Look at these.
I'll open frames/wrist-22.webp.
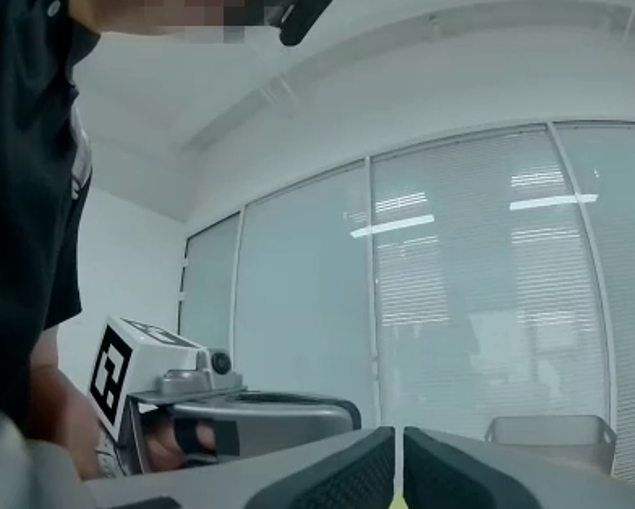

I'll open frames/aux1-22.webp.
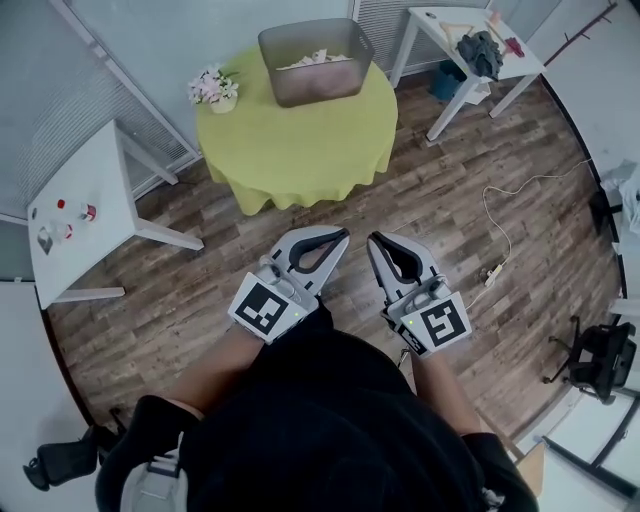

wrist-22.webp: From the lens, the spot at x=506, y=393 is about 70.9cm away.
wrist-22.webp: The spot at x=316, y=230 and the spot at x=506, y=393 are 137.1cm apart.
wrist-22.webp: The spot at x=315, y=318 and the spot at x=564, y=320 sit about 127.3cm from each other.
